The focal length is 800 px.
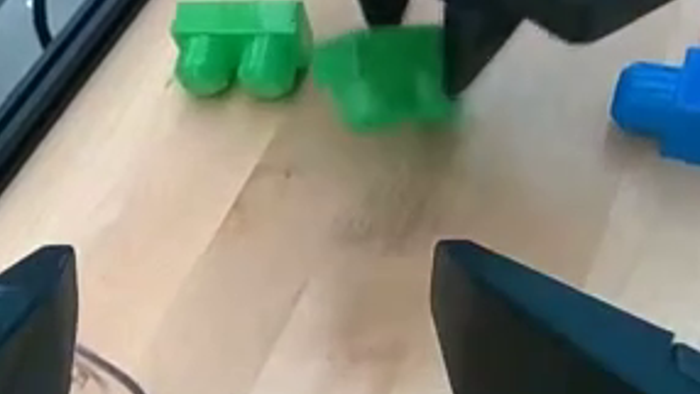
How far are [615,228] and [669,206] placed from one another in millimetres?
22

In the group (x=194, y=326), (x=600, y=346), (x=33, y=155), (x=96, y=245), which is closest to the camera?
(x=600, y=346)

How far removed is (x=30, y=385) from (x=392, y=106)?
27.0 cm

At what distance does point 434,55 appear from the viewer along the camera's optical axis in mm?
335

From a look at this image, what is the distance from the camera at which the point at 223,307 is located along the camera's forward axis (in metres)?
0.326

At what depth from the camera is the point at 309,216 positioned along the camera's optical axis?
34.6cm

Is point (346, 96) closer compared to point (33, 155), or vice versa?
point (346, 96)

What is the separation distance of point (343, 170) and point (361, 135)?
0.065ft

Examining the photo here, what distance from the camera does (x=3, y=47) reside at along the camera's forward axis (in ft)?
5.491

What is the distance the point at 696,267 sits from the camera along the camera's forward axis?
31.9 cm

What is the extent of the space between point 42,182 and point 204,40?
106 mm

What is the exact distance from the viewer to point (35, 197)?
368mm

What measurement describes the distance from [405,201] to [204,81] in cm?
11.2

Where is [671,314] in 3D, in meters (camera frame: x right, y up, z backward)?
(0.110, -0.041, -0.309)

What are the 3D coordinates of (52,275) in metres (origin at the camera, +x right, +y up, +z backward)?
(-0.035, -0.009, -0.089)

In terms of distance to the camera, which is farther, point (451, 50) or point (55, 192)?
point (55, 192)

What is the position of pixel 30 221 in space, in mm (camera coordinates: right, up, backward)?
(-152, -12, -360)

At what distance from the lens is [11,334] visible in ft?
0.245

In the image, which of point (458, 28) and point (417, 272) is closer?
point (458, 28)

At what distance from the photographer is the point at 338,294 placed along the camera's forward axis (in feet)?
1.065

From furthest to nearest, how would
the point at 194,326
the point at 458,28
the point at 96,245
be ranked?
the point at 96,245 > the point at 194,326 > the point at 458,28

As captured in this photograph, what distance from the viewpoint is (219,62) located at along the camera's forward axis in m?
0.373

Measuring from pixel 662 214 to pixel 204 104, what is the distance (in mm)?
202
